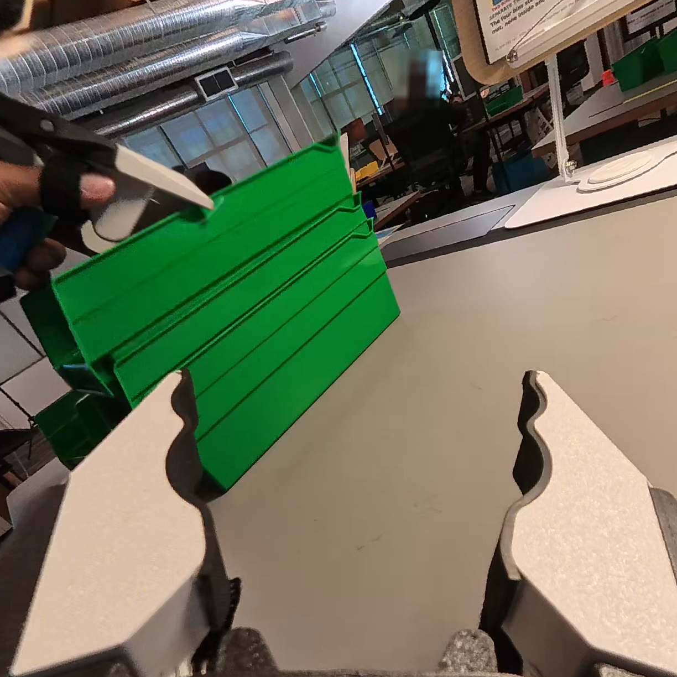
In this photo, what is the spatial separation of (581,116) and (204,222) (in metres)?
1.889

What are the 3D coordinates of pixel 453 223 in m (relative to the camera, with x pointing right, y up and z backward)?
(0.184, 0.169, -0.725)

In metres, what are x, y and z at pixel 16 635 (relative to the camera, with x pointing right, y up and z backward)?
(-0.043, -0.041, -0.057)

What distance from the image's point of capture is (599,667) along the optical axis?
0.051 m

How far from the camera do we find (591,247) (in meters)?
0.399

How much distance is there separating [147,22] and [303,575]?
6.028 metres

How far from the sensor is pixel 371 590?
0.193 meters

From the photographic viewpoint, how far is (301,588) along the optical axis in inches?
8.51

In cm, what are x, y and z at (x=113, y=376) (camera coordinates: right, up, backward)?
(-15.3, -3.0, -31.2)

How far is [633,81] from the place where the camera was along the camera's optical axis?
1722mm

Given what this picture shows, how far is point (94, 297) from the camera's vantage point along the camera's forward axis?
30.0 centimetres

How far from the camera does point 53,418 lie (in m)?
0.484

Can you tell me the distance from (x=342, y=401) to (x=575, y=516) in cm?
31.1

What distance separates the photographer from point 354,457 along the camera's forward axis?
296 millimetres

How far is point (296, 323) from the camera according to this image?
39.5cm
